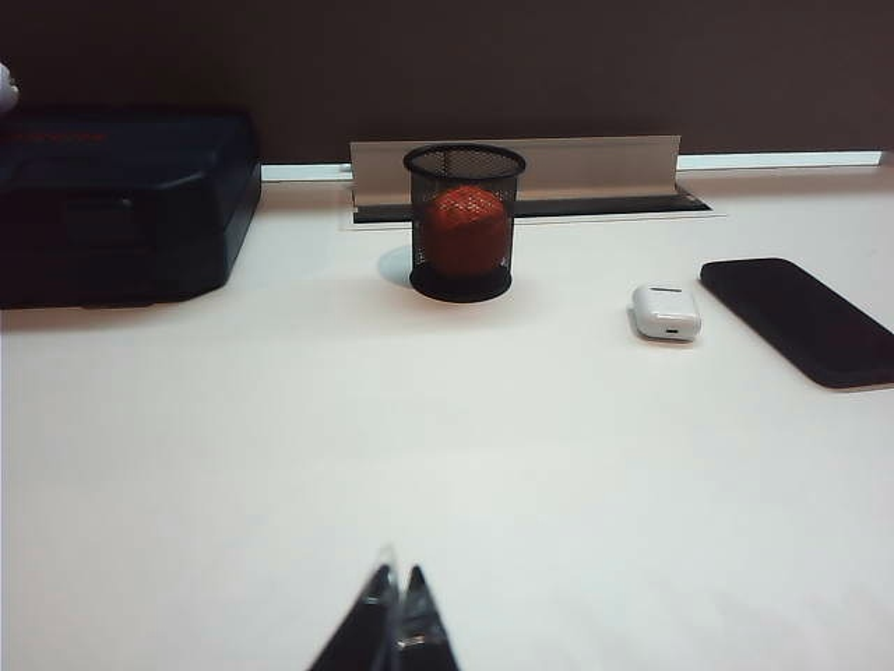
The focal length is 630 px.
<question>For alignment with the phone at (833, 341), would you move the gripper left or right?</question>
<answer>right</answer>
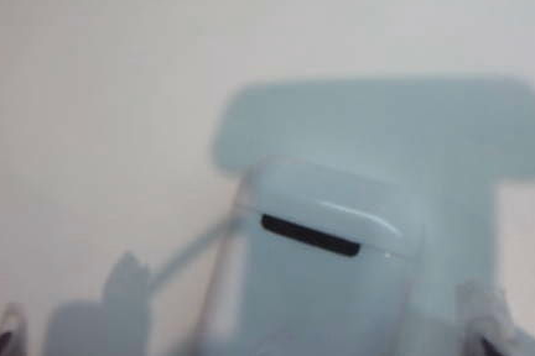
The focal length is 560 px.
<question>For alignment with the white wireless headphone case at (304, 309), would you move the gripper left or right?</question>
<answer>right</answer>
